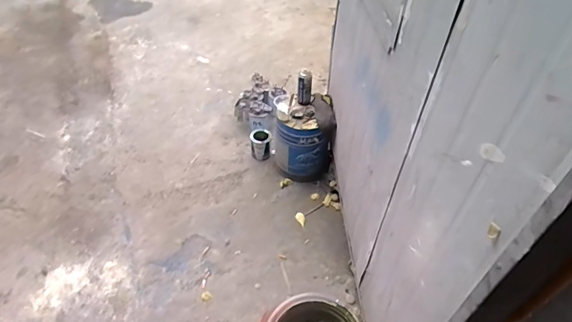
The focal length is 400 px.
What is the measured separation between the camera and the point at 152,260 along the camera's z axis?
1745mm

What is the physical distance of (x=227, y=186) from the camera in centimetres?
205.9

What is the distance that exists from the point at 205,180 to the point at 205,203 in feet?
0.566

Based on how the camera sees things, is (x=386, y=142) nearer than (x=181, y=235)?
Yes

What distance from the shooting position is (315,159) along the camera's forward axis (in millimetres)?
1994

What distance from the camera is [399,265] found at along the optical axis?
3.469 ft

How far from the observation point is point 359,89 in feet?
4.565

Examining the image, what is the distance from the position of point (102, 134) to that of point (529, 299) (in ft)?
6.969

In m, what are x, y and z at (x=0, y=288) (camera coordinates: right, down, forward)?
(-1.138, 0.507, 1.597)

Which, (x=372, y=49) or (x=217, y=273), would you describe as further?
(x=217, y=273)

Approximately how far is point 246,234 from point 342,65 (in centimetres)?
86.6

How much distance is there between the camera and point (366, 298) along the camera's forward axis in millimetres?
1385

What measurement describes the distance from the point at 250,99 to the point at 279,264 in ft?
3.256

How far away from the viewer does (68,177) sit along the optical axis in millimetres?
1999

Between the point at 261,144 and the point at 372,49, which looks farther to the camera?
the point at 261,144

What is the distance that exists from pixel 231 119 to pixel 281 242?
861 millimetres

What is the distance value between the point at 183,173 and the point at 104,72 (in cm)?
105.3

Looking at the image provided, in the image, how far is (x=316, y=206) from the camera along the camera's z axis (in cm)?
198.5

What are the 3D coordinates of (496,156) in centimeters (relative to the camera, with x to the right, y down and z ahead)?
(32.1, -0.7, 61.2)

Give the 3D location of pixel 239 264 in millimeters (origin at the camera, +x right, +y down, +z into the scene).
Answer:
(-203, 453, 1747)

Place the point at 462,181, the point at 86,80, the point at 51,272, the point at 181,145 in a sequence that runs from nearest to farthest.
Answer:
the point at 462,181 → the point at 51,272 → the point at 181,145 → the point at 86,80

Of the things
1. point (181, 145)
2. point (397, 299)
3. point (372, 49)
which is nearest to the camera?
point (397, 299)

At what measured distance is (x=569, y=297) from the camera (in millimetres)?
594
